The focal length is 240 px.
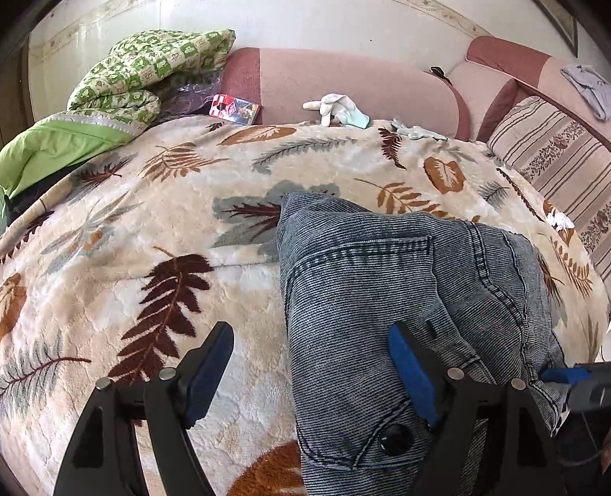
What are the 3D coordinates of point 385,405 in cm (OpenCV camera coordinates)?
(3.3, 6.4, 7.9)

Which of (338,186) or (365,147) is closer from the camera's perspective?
(338,186)

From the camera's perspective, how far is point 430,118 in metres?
0.596

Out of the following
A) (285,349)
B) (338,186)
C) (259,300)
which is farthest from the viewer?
(338,186)

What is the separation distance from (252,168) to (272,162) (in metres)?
0.034

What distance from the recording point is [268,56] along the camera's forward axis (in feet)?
1.549

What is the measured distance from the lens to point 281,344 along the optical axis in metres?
0.148

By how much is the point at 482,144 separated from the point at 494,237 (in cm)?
76.9

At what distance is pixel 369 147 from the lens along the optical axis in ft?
1.359

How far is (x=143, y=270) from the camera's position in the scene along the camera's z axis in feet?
0.577

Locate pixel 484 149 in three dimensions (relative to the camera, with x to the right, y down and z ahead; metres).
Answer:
(0.590, -0.337, 0.591)

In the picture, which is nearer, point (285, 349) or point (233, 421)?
point (233, 421)

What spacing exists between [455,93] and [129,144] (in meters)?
0.982

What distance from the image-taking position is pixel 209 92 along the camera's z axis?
48.6 centimetres

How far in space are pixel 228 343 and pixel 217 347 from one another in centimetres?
1.4

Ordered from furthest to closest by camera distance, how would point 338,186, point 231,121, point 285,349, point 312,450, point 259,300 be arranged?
point 231,121 → point 338,186 → point 259,300 → point 285,349 → point 312,450

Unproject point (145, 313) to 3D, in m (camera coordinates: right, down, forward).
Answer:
(-0.122, 0.048, 0.150)

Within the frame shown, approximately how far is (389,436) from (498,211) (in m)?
0.432

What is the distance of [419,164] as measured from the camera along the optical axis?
0.400m

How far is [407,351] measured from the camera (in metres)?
0.084

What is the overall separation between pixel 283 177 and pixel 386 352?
0.860 feet

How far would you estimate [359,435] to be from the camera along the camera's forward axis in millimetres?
73

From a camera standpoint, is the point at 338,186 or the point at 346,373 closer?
the point at 346,373
